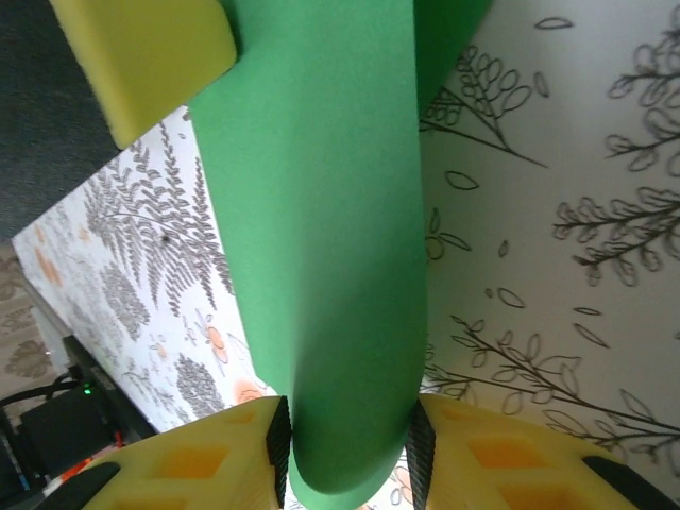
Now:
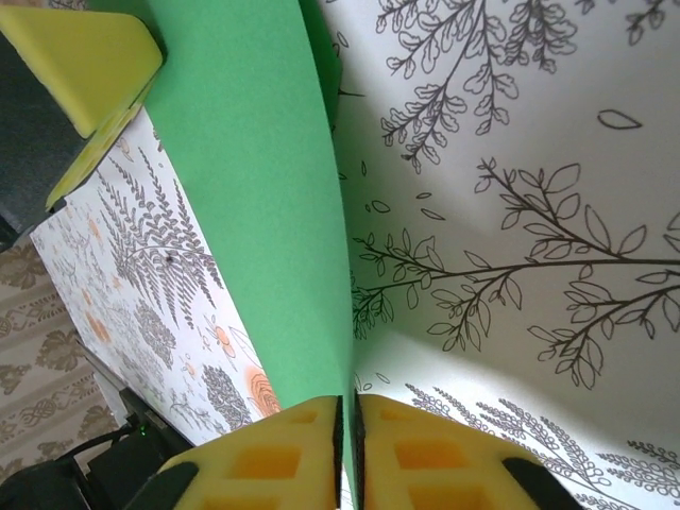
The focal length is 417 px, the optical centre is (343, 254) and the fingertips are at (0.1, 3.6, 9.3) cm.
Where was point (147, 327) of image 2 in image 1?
[114, 292]
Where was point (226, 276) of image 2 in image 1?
[239, 285]
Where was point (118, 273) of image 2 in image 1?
[88, 226]
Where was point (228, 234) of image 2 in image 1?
[254, 245]
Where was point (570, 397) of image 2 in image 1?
out of view
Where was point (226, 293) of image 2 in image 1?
[234, 301]
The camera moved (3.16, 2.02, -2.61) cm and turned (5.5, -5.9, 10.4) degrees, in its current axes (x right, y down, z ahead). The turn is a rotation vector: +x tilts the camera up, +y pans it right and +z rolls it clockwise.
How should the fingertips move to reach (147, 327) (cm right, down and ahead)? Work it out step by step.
In image 1: (114, 292)
Lens distortion: small
Corrected for the turn = (114, 292) rotated by (-5.5, 5.9, -10.4) degrees = (177, 366)
Disparity in y = 366 − 327 = 39 px
Pixels from centre = 366 − 254 = 112 px
Depth = (focal length × move down − pixels from centre × move ahead) / disparity = (417 × 2.02 − 112 × (-2.61)) / 39 = (842.34 − (-292.32)) / 39 = 1134.66 / 39 = 29.1 cm
Right of the camera ≈ -13.8 cm
Down from the camera ≈ 5.1 cm
Offset = (right, down, depth) − fingertips = (-13.8, 5.1, 29.1) − (0.1, 3.6, 9.3) = (-13.9, 1.5, 19.8) cm
Between the fingers? no
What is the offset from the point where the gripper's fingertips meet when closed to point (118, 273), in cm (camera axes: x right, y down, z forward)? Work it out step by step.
In image 1: (88, 226)
Lens distortion: small
Corrected for the turn = (88, 226) rotated by (-5.5, 5.9, -10.4) degrees = (146, 307)
Disparity in y = 307 − 273 = 34 px
Pixels from centre = 307 − 254 = 53 px
Depth = (focal length × move down − pixels from centre × move ahead) / disparity = (417 × 2.02 − 53 × (-2.61)) / 34 = (842.34 − (-138.33)) / 34 = 980.67 / 34 = 28.8 cm
Right of the camera ≈ -15.7 cm
Down from the camera ≈ 1.3 cm
Offset = (right, down, depth) − fingertips = (-15.7, 1.3, 28.8) − (0.1, 3.6, 9.3) = (-15.8, -2.3, 19.5) cm
Between the fingers? no
